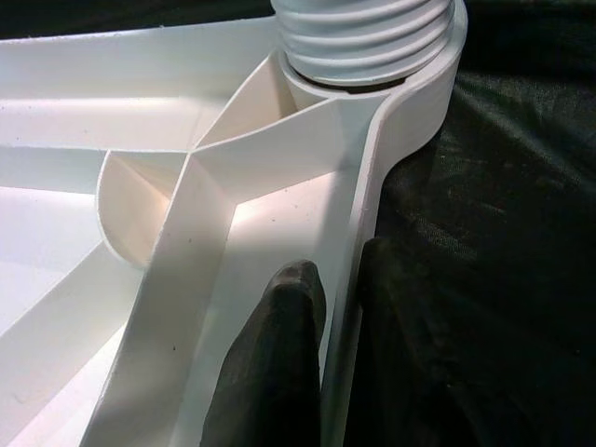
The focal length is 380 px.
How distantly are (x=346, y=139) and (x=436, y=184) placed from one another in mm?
34

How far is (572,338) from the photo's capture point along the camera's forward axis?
101 millimetres

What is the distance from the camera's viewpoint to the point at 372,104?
0.368 feet

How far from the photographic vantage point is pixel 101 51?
0.624ft

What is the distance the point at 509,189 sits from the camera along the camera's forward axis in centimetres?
12.3

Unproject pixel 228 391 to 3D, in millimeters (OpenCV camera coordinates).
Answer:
(-12, 27, 61)

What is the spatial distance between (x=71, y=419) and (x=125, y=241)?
0.062m

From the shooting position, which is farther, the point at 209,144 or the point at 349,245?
the point at 209,144

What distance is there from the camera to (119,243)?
13.4 centimetres

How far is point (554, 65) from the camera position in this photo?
134 mm

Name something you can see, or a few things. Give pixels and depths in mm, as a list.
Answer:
- corner socket (367, 42): 99 mm

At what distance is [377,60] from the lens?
0.103 metres

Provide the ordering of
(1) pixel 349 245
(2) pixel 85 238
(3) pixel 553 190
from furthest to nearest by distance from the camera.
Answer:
(2) pixel 85 238
(3) pixel 553 190
(1) pixel 349 245

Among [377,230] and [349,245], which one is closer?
[349,245]

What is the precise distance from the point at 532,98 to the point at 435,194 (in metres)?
0.050

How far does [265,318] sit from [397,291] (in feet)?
0.082

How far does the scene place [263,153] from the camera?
0.444 feet

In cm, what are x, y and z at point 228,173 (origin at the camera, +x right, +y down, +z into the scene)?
(-2.7, -1.9, 14.2)
